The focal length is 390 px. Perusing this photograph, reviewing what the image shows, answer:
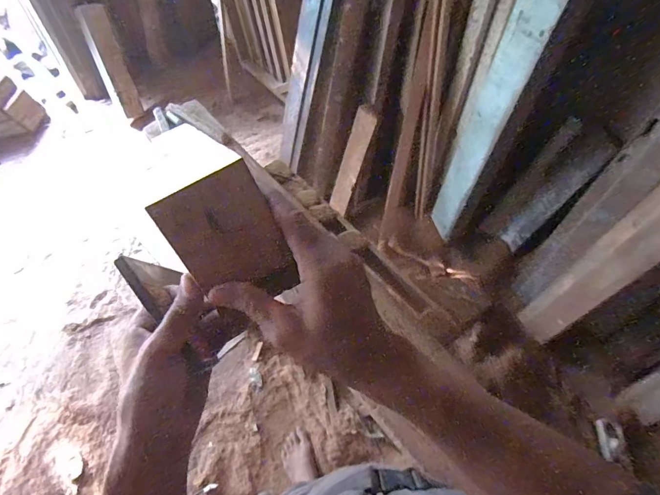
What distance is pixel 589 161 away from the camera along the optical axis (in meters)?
1.02

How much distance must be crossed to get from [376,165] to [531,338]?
2.456 ft

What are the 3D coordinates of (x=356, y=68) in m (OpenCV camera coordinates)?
(0.075, -0.513, 1.124)

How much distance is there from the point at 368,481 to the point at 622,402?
1.04 meters

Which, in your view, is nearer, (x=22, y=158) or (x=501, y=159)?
(x=501, y=159)

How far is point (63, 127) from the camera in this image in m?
1.97

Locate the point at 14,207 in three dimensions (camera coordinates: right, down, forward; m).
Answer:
(-1.438, -0.184, 1.772)

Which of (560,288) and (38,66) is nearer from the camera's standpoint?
(560,288)

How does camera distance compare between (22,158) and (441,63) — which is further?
(22,158)

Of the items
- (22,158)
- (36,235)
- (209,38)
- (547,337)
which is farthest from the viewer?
(209,38)

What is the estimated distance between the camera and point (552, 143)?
1091 mm

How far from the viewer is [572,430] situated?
3.821ft

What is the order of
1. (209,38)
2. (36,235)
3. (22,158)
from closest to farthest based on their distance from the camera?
(36,235), (22,158), (209,38)

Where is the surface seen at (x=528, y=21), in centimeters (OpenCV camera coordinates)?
(40.1, -45.7, 79.6)

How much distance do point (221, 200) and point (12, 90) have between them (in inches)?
86.99

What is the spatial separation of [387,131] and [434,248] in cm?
45.6

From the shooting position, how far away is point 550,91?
1.04 metres

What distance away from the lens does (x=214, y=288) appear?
0.971 ft

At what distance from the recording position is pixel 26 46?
2124mm

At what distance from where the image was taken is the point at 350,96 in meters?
1.18

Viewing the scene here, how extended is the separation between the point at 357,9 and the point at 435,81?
0.28 metres

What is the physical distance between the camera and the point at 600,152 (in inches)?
38.62

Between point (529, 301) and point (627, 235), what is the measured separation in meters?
0.38
